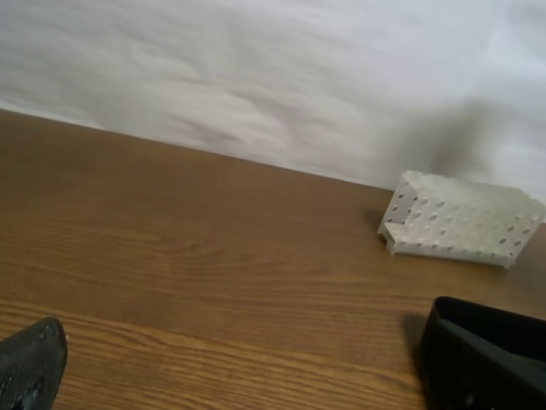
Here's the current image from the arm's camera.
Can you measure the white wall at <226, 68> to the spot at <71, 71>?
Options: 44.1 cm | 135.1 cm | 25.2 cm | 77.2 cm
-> 25.2 cm
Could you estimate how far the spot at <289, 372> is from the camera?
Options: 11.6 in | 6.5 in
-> 11.6 in
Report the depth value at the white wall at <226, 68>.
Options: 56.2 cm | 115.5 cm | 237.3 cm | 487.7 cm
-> 56.2 cm
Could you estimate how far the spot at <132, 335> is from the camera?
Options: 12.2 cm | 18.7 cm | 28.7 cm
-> 28.7 cm
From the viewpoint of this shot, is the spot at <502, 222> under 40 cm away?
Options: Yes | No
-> No
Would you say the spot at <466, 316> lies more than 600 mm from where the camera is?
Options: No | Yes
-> No
